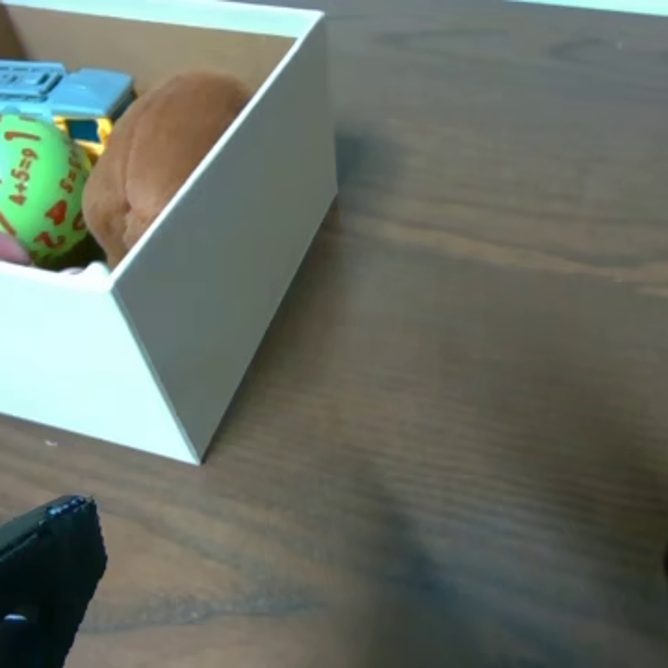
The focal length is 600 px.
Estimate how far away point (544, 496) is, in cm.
23.2
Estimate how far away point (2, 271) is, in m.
0.169
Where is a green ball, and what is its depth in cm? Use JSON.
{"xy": [10, 166], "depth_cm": 25.5}
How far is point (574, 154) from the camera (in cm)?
38.1
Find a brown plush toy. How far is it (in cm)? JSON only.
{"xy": [171, 127], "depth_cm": 24.6}
